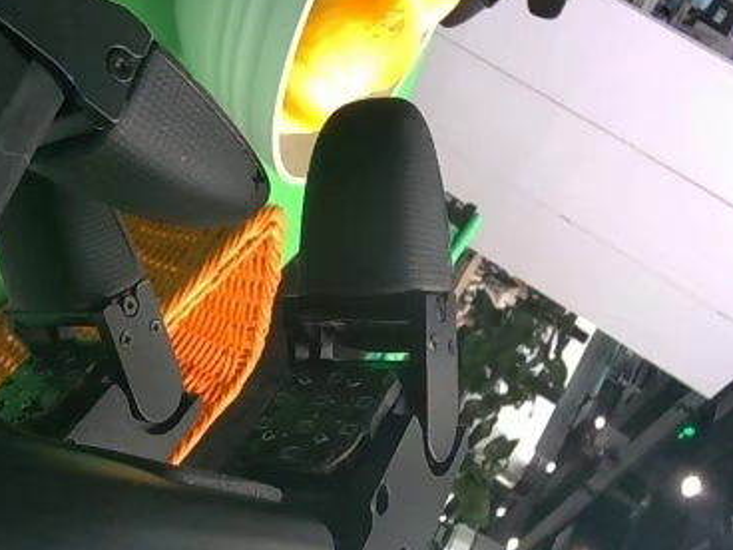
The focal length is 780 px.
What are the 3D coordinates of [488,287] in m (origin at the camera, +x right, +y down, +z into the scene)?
(0.540, 0.061, 3.447)

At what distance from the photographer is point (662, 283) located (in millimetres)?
2557

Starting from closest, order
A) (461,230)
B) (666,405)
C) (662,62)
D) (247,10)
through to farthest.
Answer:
(247,10)
(461,230)
(662,62)
(666,405)

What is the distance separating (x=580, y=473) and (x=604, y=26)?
3.88m

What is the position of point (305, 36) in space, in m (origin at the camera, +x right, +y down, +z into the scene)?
(-0.023, -0.090, 0.300)

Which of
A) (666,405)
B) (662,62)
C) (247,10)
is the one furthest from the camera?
(666,405)

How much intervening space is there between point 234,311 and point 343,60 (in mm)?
276

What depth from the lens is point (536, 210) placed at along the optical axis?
2647 millimetres

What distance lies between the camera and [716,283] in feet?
8.12

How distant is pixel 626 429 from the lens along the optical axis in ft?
17.30

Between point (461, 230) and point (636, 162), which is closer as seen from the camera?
point (461, 230)

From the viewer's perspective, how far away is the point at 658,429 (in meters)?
5.11

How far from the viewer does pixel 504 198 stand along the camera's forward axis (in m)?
2.68

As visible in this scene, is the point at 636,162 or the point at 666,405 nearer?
the point at 636,162

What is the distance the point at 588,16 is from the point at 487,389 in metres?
2.23

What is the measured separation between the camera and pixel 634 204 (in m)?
2.49

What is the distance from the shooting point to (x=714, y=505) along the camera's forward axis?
15.570 ft

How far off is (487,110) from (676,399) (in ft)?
10.68

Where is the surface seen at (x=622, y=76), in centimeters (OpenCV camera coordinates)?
(75.8, -58.5, 235.8)

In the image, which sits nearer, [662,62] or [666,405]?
[662,62]

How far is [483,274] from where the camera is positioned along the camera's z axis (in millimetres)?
3338

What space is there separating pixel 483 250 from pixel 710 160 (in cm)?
80.5

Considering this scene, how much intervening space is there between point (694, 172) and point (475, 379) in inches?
76.48
